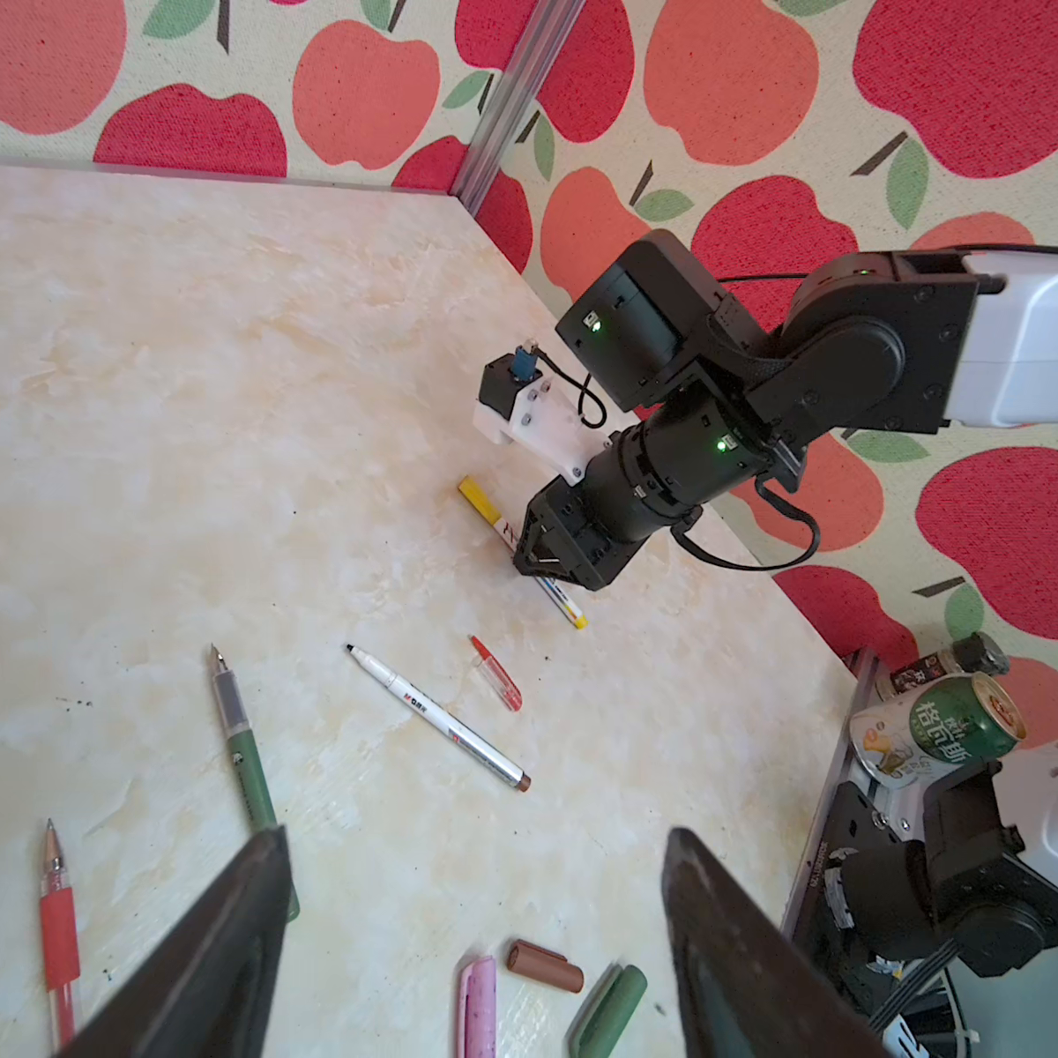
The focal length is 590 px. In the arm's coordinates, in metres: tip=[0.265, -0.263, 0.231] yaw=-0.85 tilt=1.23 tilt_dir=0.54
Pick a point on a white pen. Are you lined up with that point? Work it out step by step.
White pen: pixel (373, 666)
Spot straight below the gripper: (219, 992)
Offset right in the picture ≈ 0.047 m
Offset up in the picture ≈ 0.143 m
Picture right, in the arm's axes = (cos(yaw), sin(yaw)) = (cos(-0.85), sin(-0.85)) = (0.660, -0.751)
Picture up, in the arm's axes = (-sin(yaw), cos(yaw)) = (0.751, 0.660)
Move = offset right × picture right + offset up × picture up = 0.047 × (0.660, -0.751) + 0.143 × (0.751, 0.660) = (0.138, 0.059) m
New position = tip + move = (0.265, -0.263) + (0.138, 0.059) = (0.403, -0.204) m
Length of the move = √(0.138² + 0.059²) = 0.150 m
Lined up (within 0.02 m)? 0.150 ≥ 0.02, so no
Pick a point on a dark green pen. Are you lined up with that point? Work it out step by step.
Dark green pen: pixel (243, 751)
Spot straight below the gripper: (219, 992)
Offset right in the picture ≈ -0.013 m, after correcting for the viewing angle (in raw pixels, the point is right of the landing spot)
Offset up in the picture ≈ 0.085 m
Picture right, in the arm's axes = (cos(yaw), sin(yaw)) = (cos(-0.85), sin(-0.85)) = (0.660, -0.751)
Picture up, in the arm's axes = (-sin(yaw), cos(yaw)) = (0.751, 0.660)
Move = offset right × picture right + offset up × picture up = -0.013 × (0.660, -0.751) + 0.085 × (0.751, 0.660) = (0.055, 0.066) m
New position = tip + move = (0.265, -0.263) + (0.055, 0.066) = (0.320, -0.197) m
Length of the move = √(0.055² + 0.066²) = 0.086 m
Lined up (within 0.02 m)? 0.086 ≥ 0.02, so no
